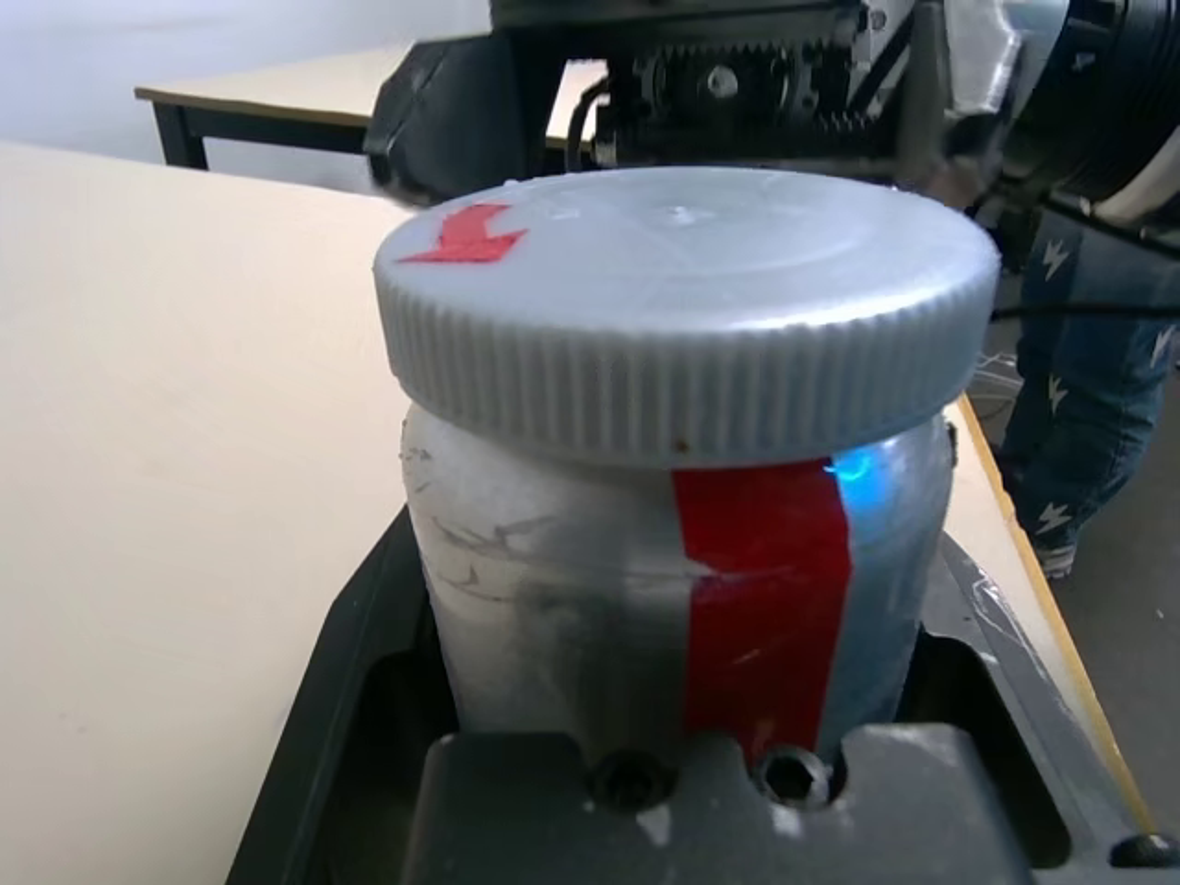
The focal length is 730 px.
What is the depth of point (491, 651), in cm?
7.5
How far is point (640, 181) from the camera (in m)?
0.10
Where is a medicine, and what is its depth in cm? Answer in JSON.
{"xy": [677, 378], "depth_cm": 5.6}
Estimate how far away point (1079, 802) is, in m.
0.06
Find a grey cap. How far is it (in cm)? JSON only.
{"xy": [646, 318], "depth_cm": 5.6}
